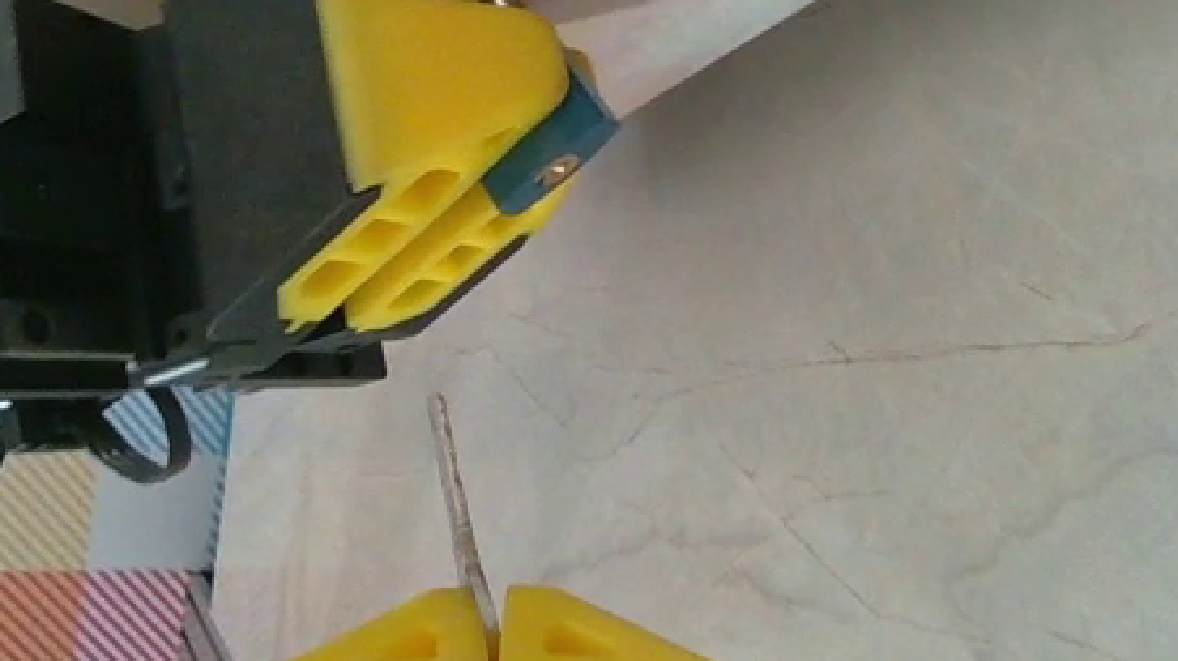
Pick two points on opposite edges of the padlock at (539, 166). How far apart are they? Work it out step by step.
Real size ≈ 2.6 cm
Edge pixels: (504, 214), (597, 91)
Size in the image = √((597 - 504)² + (214 - 91)²) = 154 px
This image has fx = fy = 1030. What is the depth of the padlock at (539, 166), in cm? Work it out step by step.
Distance from the camera = focal length · real size / size in the image = 1030 · 2.6 / 154 = 17.4 cm
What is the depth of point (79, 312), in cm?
17.4
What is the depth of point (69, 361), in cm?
17.3
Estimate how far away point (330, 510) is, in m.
0.496
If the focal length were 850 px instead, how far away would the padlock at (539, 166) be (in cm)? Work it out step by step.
Distance from the camera = focal length · real size / size in the image = 850 · 2.6 / 154 = 14.4 cm
